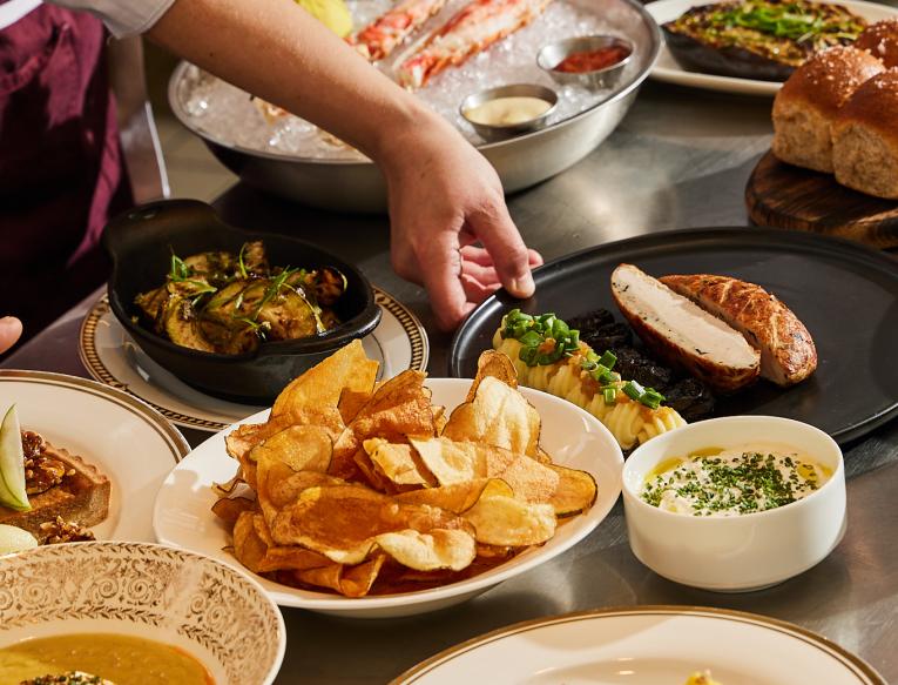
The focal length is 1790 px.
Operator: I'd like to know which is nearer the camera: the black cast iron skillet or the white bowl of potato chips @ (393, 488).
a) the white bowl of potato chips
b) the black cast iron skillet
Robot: a)
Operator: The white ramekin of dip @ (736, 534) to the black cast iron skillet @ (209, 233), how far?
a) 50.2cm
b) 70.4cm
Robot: a)
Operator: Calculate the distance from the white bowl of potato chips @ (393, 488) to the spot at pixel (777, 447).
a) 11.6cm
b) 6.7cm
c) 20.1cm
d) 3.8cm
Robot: c)
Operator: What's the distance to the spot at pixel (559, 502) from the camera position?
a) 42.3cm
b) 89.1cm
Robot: b)
